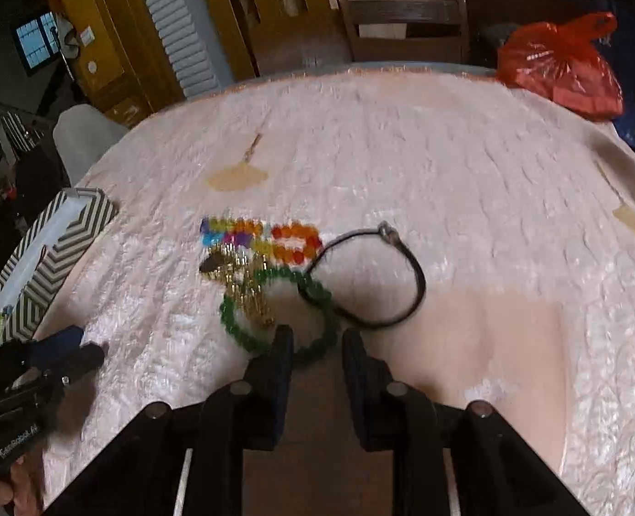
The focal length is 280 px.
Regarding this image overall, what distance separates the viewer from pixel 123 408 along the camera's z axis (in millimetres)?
121

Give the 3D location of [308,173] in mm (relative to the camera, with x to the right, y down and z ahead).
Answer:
(-7, -69, 223)

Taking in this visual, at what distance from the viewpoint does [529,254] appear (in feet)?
0.440

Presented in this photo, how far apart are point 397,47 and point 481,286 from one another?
821mm

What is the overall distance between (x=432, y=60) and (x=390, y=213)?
783mm

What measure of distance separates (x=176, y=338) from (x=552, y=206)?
0.894 ft

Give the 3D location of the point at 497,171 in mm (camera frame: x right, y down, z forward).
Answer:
(145, -70, 184)

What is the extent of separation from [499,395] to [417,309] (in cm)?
6.0

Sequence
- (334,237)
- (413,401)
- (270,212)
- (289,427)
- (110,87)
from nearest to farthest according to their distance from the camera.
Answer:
(413,401), (289,427), (334,237), (270,212), (110,87)

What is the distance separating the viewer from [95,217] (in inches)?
9.40

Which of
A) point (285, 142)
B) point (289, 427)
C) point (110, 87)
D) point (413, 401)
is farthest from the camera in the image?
point (110, 87)

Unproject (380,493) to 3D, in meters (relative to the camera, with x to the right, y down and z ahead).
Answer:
(0.026, 0.094, 0.081)

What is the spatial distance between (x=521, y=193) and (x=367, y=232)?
0.127 m

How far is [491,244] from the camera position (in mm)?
145

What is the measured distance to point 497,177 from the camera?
7.07 inches

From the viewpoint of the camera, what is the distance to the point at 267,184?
224 mm

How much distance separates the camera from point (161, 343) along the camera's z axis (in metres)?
0.146

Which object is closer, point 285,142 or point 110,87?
point 285,142

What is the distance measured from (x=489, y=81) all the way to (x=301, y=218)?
1.328ft

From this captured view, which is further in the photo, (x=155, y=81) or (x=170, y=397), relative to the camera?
(x=155, y=81)

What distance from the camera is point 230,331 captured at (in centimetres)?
14.4

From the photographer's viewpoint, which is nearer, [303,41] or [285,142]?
[285,142]

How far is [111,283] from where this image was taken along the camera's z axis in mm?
191
